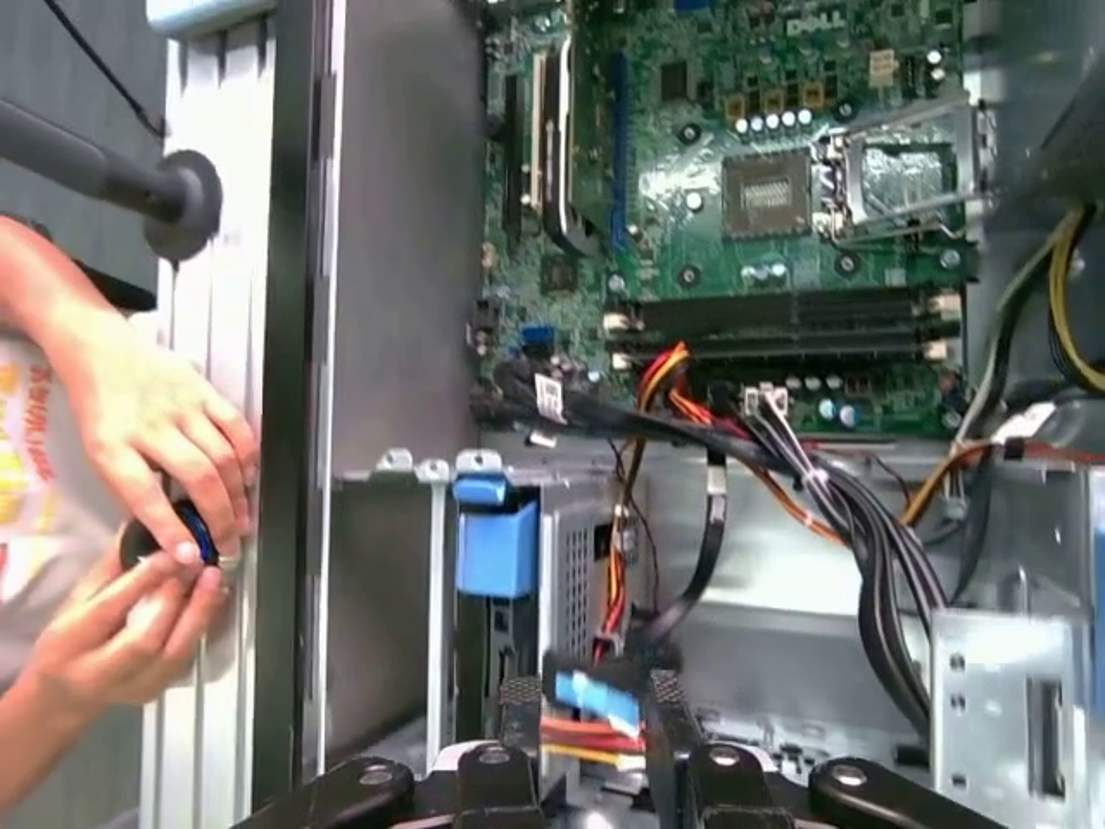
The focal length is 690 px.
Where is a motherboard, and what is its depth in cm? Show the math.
Pixel: (738, 180)
Endpoints: (486, 201), (963, 221)
Span in pixels = √((963 - 486)² + (221 - 201)²) = 477 px
Physical span ≈ 24.2 cm
Distance from the camera = focal length · physical span / span in pixels = 690 · 24.2 / 477 = 35.0 cm
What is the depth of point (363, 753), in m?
0.274
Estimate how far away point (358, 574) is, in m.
0.294
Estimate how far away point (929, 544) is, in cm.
28.0
